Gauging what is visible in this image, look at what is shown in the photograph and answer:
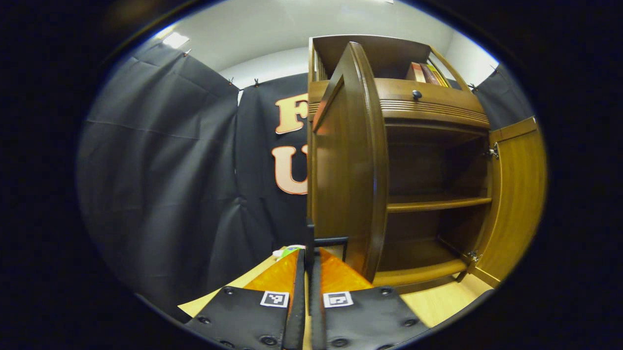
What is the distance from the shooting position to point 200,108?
2.236 feet

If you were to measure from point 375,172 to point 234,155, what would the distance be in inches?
39.55

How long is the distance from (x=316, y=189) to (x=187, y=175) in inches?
26.38

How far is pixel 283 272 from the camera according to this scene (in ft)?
0.28

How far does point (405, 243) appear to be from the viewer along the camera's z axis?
58.3 cm

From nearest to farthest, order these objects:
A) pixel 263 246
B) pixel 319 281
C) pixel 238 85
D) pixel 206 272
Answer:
1. pixel 319 281
2. pixel 206 272
3. pixel 263 246
4. pixel 238 85

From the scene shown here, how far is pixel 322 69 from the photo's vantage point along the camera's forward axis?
0.62 metres

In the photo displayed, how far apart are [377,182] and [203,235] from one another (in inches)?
34.87

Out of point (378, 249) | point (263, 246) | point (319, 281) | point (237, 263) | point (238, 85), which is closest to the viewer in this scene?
point (319, 281)

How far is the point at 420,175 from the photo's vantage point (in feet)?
1.98

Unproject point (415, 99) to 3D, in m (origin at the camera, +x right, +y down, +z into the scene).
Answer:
(0.273, -0.224, 0.300)

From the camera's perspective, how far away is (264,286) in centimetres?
6.6

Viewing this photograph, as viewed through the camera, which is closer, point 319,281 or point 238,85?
point 319,281

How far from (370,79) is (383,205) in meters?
0.12

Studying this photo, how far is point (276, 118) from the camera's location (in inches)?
37.94

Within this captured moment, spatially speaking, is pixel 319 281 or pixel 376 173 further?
pixel 376 173

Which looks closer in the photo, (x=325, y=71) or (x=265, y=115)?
(x=325, y=71)

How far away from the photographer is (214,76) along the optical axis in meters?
0.74

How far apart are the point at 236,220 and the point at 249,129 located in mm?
689

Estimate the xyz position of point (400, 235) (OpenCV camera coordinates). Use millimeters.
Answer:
(430, 326, 621)

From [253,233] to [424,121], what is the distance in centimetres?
107.5

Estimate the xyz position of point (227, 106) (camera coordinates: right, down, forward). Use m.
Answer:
(-0.588, -0.555, 0.907)

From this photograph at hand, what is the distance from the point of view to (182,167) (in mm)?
578
